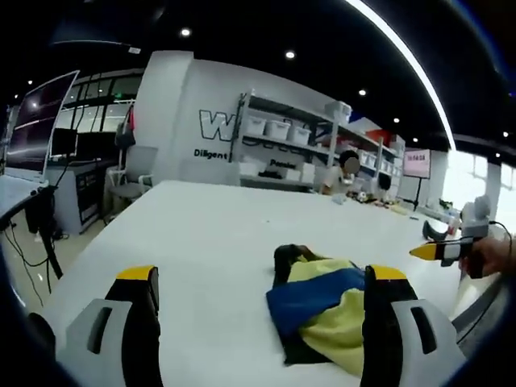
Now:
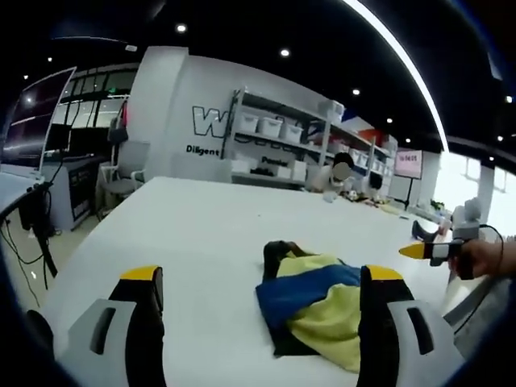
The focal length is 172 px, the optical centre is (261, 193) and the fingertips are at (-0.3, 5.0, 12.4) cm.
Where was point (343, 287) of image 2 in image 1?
[357, 292]
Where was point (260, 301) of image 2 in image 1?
[270, 307]
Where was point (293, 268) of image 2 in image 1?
[305, 273]
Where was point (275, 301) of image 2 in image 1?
[286, 307]
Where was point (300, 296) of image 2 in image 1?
[313, 302]
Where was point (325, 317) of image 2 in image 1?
[338, 323]
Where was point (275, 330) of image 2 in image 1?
[286, 337]
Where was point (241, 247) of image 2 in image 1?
[250, 252]
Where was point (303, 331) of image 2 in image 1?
[316, 339]
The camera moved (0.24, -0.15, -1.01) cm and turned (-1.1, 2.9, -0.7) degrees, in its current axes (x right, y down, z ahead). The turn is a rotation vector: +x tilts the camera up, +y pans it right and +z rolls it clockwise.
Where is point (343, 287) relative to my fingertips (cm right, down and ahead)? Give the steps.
Same point in image 1: (357, 292)
Lens distortion: too large to triangulate
Estimated depth ~ 18.5 cm
Right of the camera ~ 11.0 cm
Down from the camera ~ 12.7 cm
From the fingertips = (right, down, depth) - fingertips = (11.0, 12.7, 18.5) - (-0.3, 5.0, 12.4) = (11.3, 7.7, 6.1) cm
Is that point where the fingertips would close? no
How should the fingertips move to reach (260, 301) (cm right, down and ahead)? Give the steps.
Same point in image 1: (270, 307)
Lens distortion: too large to triangulate
Estimated depth ~ 21.8 cm
Right of the camera ~ -0.3 cm
Down from the camera ~ 16.0 cm
From the fingertips = (right, down, depth) - fingertips = (-0.3, 16.0, 21.8) - (-0.3, 5.0, 12.4) = (0.0, 11.0, 9.4) cm
Is that point where the fingertips would close? no
